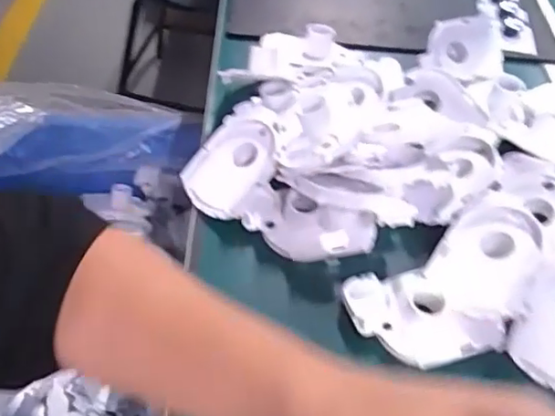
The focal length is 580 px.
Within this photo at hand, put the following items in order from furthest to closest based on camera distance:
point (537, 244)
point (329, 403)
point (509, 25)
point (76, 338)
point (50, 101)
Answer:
point (50, 101) > point (509, 25) > point (537, 244) > point (76, 338) > point (329, 403)

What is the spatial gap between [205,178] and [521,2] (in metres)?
0.427

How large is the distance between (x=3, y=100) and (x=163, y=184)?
0.777 feet

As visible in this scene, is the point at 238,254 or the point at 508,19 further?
the point at 508,19

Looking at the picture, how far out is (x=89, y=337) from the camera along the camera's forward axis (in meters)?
0.292

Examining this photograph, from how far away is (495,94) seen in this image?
1.783 ft

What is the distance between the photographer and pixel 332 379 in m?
0.225

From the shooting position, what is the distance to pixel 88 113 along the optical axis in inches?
28.77

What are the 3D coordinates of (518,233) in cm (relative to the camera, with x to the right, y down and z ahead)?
(17.1, 1.6, 43.2)

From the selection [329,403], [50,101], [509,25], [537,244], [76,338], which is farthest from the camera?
[50,101]

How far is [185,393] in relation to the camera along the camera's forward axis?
26.9 cm

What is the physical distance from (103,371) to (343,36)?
443mm

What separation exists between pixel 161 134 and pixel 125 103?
0.072 m

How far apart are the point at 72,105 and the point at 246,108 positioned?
0.353m

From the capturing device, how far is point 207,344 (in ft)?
0.816

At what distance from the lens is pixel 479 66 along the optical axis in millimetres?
585

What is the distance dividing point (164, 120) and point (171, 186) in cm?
10.2

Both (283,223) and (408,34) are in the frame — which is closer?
(283,223)

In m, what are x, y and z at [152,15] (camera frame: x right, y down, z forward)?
(-0.335, -0.518, 1.497)

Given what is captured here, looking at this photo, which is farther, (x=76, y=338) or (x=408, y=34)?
(x=408, y=34)

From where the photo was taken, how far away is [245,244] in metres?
0.451

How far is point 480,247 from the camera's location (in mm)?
437

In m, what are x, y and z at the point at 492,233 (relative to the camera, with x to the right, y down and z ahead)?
(0.155, 0.017, 0.440)
